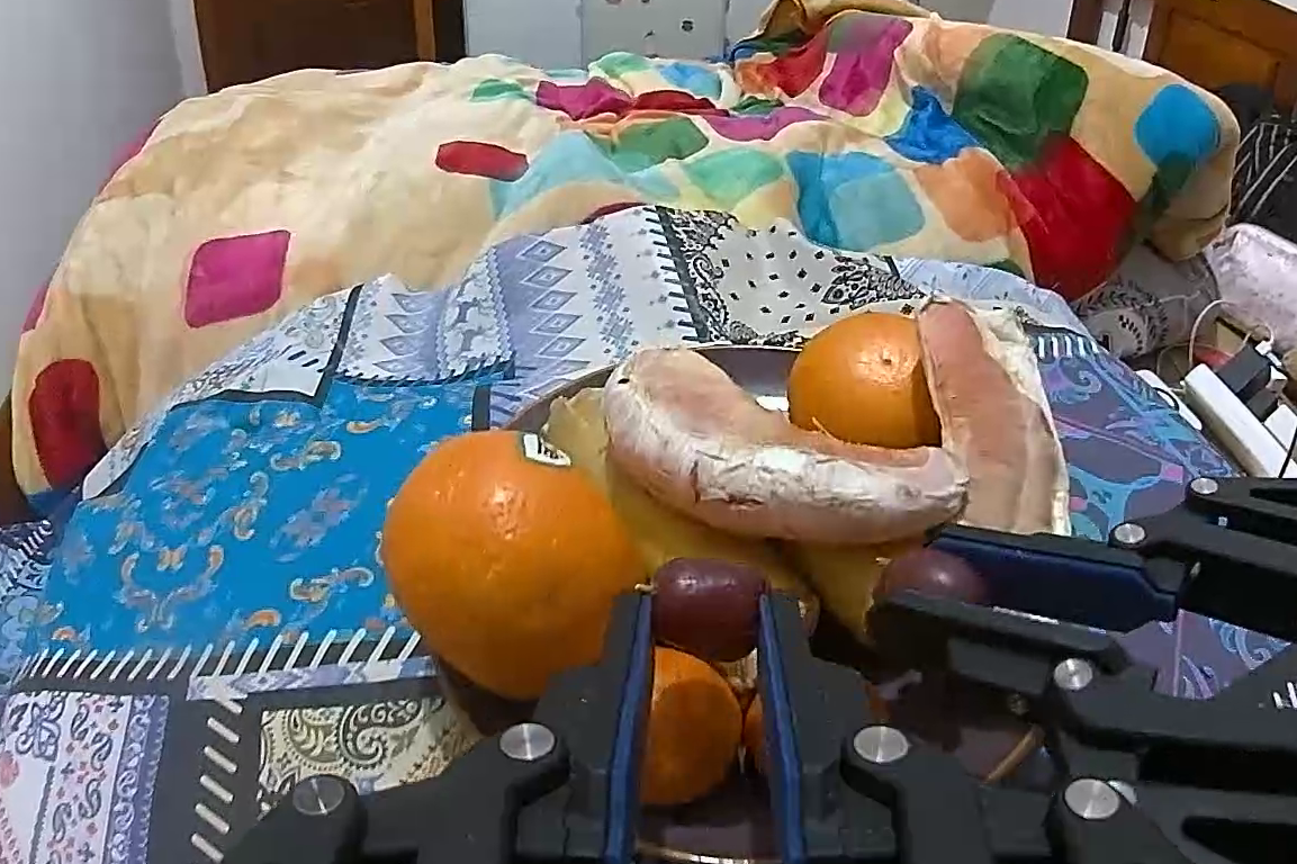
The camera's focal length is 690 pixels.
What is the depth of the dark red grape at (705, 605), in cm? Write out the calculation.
Real size ≈ 1.8 cm
Edge pixels: (698, 657), (713, 559)
Apparent size = √((713 - 698)² + (657 - 559)²) = 99 px
Depth = focal length · real size / apparent size = 690 · 1.8 / 99 = 12.5 cm
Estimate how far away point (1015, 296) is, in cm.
53.7
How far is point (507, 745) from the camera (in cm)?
7.6
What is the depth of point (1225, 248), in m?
0.748
